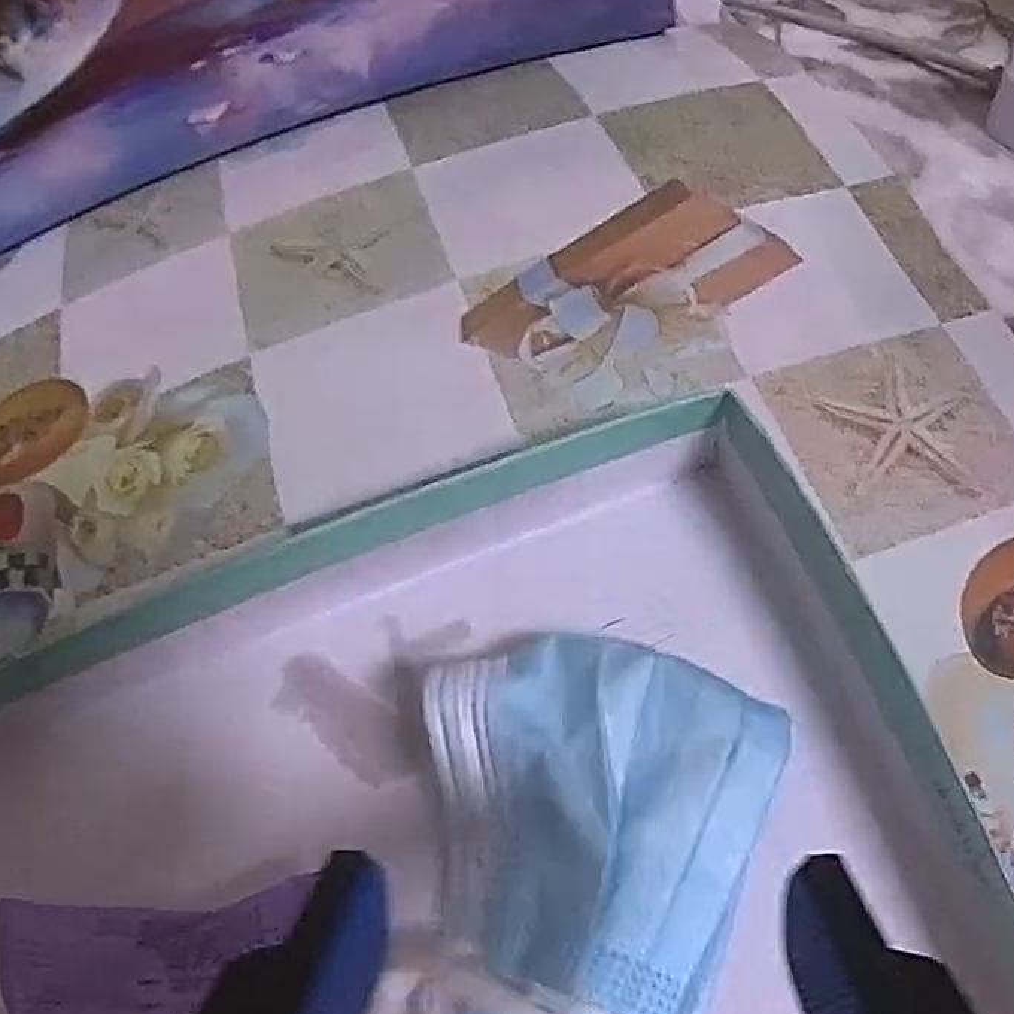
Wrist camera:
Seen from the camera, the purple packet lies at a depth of 7 inches.
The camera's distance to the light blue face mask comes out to 7 inches.
